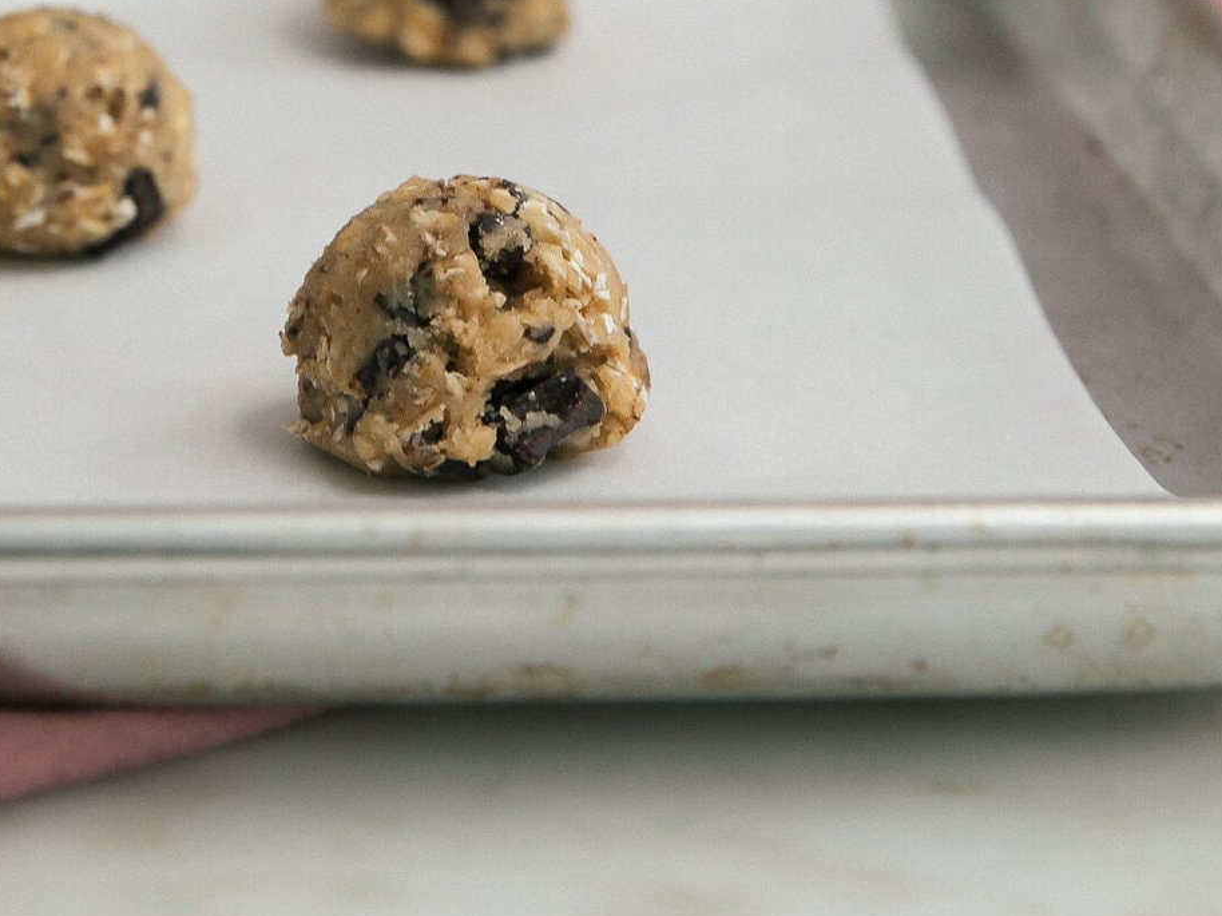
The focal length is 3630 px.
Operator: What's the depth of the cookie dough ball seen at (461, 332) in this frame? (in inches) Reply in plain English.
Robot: From the viewpoint of this photo, the cookie dough ball seen at (461, 332) is 19.4 in away.
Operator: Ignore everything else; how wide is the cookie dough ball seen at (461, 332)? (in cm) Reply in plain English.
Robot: For the cookie dough ball seen at (461, 332), the width is 4.8 cm.
